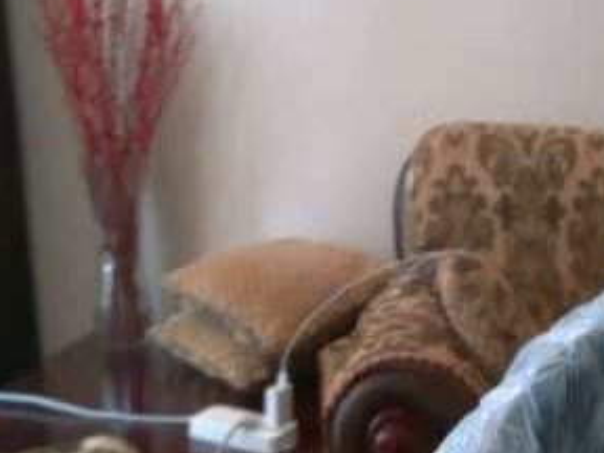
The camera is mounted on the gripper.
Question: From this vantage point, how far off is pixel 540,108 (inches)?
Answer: That's 77.2 in.

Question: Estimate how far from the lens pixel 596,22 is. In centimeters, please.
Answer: I'd estimate 191.6 cm.

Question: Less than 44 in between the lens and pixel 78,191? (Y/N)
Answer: N

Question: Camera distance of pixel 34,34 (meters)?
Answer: I'd estimate 2.232 m.

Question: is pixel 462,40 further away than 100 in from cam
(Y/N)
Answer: N

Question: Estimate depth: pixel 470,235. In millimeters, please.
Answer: 1670 mm from the camera.

